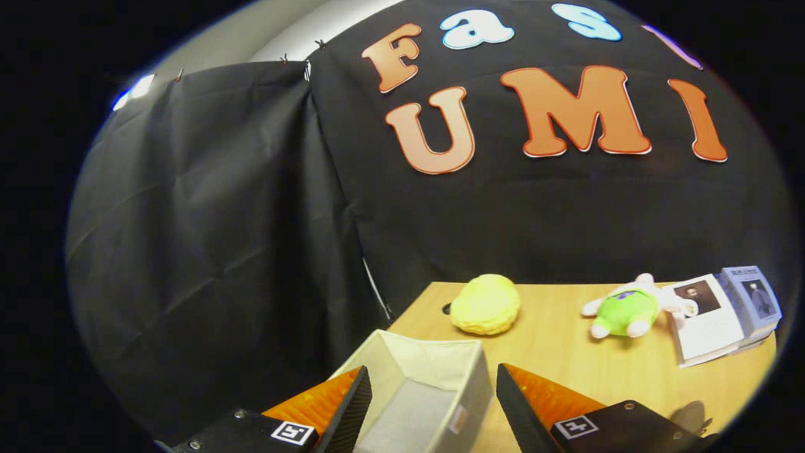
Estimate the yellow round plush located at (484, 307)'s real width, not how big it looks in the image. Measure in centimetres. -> 14.7 centimetres
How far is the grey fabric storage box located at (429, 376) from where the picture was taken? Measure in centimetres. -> 40.5 centimetres
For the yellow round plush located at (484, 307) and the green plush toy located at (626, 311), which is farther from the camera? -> The yellow round plush
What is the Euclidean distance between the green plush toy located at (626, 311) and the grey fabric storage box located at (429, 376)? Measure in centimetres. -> 37.7 centimetres
